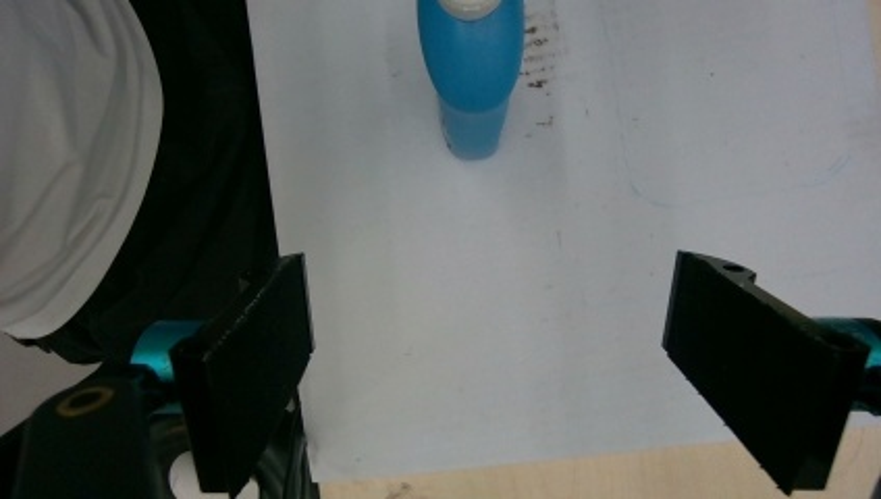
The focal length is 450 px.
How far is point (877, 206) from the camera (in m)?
0.36
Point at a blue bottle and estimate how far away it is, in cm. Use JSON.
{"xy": [468, 28], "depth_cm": 20.5}
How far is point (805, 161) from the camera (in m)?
0.36
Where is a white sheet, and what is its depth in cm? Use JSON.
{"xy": [688, 140], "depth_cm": 36.7}
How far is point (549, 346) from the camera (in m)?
0.38
